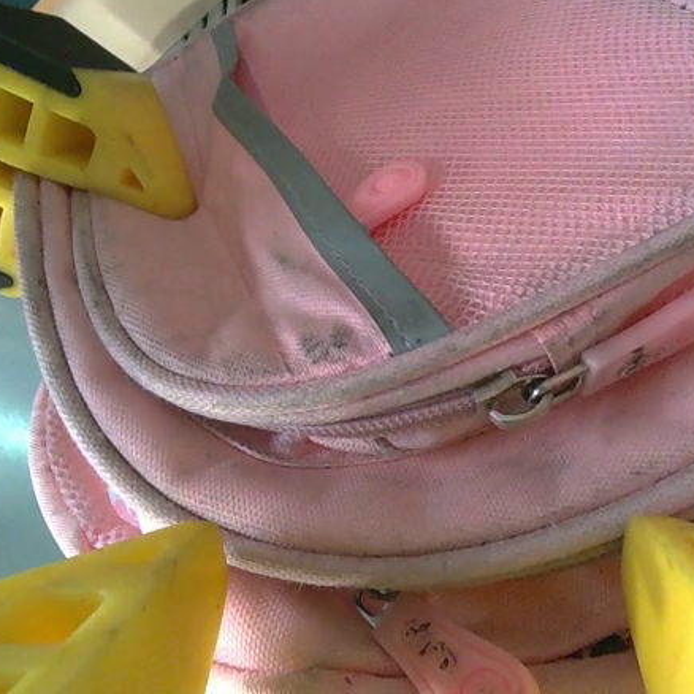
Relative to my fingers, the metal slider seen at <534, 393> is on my right.
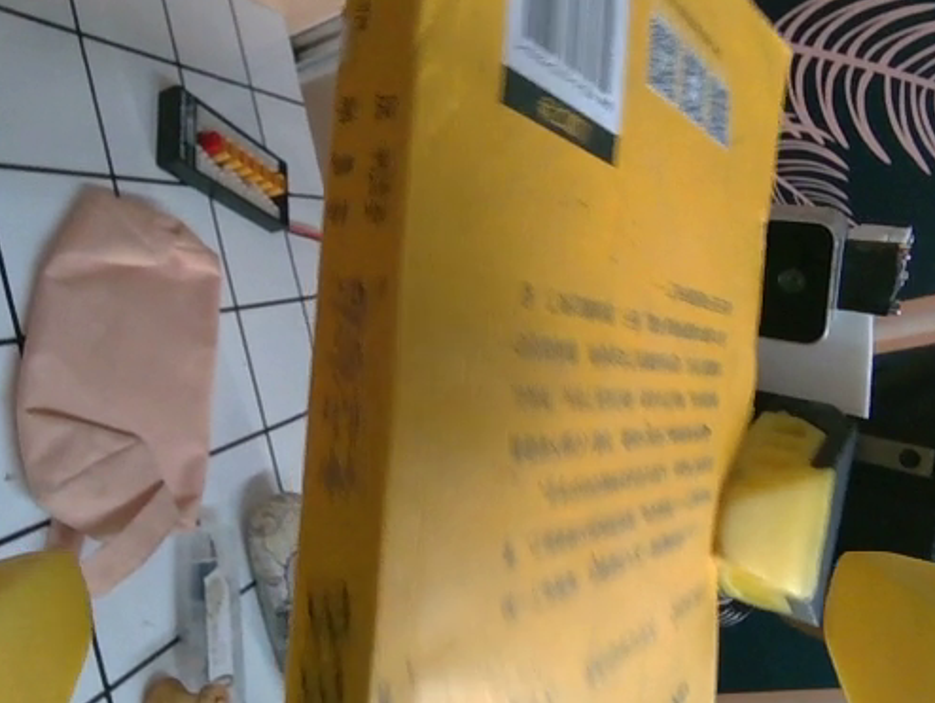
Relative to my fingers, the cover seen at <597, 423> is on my right.
